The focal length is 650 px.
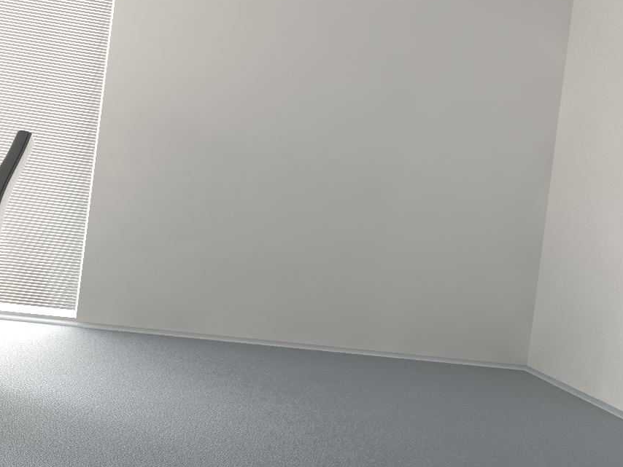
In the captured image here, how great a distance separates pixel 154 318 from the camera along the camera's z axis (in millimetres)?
4217

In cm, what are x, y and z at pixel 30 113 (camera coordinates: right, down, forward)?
(-180, -77, 415)

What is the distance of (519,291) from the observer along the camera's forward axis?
457 cm

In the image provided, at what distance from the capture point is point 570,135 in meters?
4.39

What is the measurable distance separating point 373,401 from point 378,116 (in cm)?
204

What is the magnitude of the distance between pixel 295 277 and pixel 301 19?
1727 mm

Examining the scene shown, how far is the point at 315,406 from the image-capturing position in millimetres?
2943

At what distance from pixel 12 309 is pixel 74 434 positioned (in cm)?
223

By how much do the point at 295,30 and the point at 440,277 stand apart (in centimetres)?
195

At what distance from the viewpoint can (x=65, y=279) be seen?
4.20m

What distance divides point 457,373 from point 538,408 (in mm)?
745

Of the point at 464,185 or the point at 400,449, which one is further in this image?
the point at 464,185

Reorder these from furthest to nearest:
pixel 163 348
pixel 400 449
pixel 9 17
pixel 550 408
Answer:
pixel 9 17
pixel 163 348
pixel 550 408
pixel 400 449

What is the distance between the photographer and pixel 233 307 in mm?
4288

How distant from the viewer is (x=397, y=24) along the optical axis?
4.40 metres

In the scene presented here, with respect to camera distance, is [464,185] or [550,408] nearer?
[550,408]

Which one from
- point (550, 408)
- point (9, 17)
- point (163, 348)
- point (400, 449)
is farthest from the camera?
point (9, 17)

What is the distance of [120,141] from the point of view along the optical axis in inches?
164

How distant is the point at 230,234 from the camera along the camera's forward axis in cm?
428

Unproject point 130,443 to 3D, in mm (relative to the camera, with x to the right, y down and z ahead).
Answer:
(-617, 715, 2201)

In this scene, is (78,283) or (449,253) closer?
(78,283)

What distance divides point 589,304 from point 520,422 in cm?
116

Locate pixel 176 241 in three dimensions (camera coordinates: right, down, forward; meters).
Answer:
(-0.88, 0.05, 4.23)
